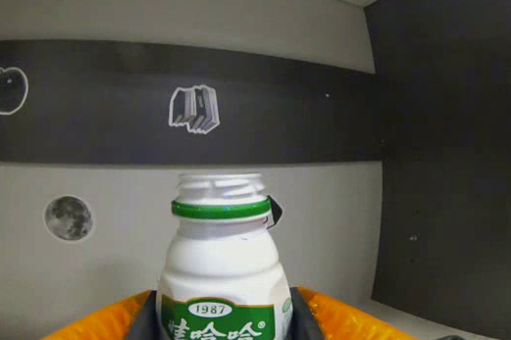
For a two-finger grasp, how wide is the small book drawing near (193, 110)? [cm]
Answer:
4.2 cm.
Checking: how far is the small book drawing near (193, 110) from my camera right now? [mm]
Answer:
263 mm.
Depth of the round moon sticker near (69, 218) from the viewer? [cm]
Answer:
22.6 cm.
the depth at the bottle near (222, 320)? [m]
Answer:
0.097 m.
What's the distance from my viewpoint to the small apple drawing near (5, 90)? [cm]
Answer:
21.2 cm.
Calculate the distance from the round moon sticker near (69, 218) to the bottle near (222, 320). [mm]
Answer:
178 mm.
